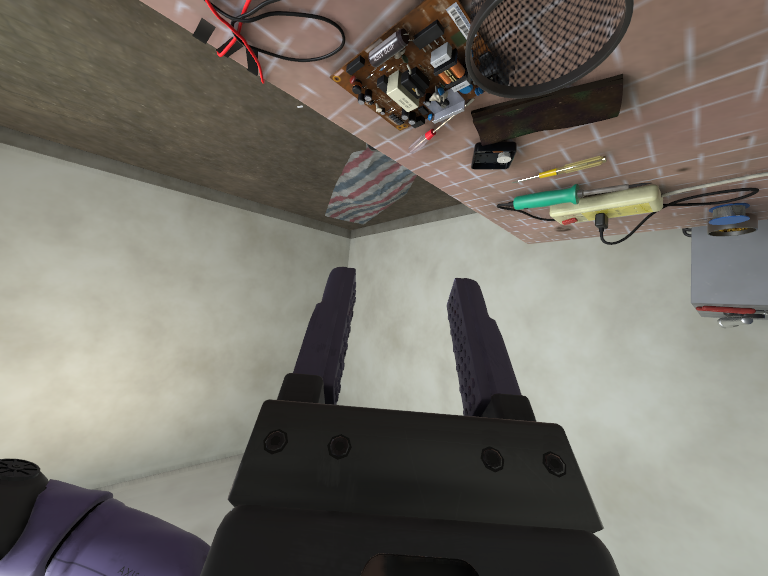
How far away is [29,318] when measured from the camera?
207.6 centimetres

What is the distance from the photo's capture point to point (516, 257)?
222.0 cm

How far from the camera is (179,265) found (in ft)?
8.701

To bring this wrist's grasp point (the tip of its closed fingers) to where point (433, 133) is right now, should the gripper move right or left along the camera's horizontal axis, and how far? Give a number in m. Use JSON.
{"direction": "right", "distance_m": 0.059}

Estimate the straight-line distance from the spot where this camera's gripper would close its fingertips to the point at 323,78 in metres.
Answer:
0.324

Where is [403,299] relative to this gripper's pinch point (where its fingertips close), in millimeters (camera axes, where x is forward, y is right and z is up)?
(2912, 190, -117)

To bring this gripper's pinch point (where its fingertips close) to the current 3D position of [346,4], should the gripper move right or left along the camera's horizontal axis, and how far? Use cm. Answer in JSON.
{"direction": "left", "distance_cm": 4.0}

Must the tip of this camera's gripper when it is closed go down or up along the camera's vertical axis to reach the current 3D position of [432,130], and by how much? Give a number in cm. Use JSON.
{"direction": "up", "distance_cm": 21.4}

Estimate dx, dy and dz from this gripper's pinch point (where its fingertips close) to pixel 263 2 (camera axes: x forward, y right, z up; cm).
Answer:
(12.0, -10.9, 23.9)

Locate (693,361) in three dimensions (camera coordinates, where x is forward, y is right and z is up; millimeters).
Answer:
(1490, 1544, -367)

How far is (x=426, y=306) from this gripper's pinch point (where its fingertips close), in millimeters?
2711

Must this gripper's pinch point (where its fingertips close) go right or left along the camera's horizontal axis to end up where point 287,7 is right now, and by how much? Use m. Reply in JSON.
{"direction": "left", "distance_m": 0.092}

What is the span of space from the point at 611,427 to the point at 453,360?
1100 millimetres

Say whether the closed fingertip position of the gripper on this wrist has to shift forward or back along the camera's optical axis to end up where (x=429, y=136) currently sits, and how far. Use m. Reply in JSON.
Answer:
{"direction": "forward", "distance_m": 0.282}

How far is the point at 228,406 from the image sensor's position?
9.582 ft

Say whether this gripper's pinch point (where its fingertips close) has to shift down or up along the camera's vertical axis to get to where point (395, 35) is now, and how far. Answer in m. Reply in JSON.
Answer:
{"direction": "up", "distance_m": 0.222}

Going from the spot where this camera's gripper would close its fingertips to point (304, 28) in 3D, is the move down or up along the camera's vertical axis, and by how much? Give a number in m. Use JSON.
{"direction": "up", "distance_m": 0.241}

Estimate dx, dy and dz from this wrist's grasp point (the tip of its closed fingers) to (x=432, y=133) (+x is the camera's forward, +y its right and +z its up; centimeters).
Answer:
(27.7, 5.8, 21.0)
